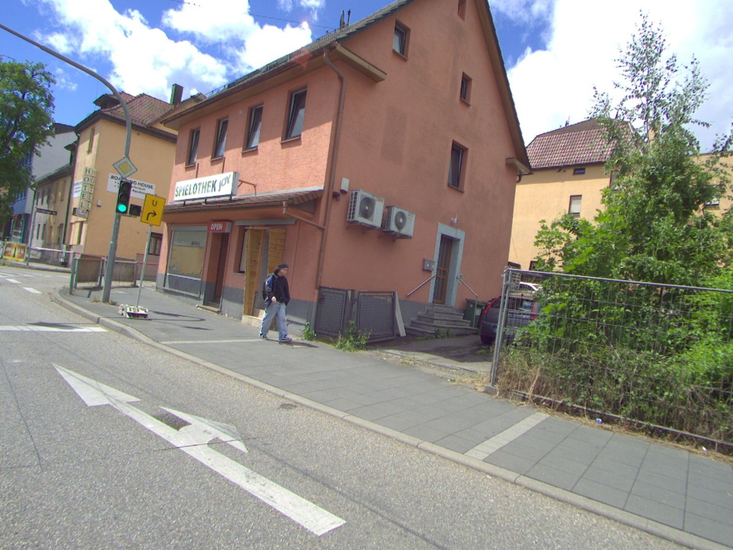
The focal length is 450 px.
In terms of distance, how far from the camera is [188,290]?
618 inches

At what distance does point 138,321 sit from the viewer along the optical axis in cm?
990

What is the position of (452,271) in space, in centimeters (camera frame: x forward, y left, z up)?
(1452, -281, 12)

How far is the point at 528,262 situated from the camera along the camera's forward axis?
3350 cm

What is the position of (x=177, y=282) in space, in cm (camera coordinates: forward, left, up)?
(1647, 669, -26)

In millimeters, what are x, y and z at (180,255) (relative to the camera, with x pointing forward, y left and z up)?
(16583, 6618, 643)

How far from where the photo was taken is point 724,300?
19.8 feet

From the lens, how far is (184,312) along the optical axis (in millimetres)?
13004

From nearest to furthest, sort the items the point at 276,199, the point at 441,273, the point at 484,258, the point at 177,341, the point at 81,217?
the point at 177,341, the point at 276,199, the point at 441,273, the point at 484,258, the point at 81,217

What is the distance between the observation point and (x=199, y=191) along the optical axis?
1381cm

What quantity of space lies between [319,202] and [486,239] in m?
7.13

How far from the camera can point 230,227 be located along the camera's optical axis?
13.8 m

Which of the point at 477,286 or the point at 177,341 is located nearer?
the point at 177,341

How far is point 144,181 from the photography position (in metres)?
28.0

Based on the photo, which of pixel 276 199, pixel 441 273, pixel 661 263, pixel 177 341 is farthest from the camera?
pixel 441 273

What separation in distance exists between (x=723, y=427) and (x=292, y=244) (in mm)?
9075

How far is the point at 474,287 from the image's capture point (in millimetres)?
15166

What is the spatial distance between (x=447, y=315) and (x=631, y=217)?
6.61 metres

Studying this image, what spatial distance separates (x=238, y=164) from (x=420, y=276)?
21.0ft

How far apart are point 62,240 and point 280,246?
1008 inches

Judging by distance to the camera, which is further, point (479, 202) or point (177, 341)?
point (479, 202)

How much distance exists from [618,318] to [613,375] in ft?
2.88

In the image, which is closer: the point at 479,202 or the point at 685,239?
the point at 685,239
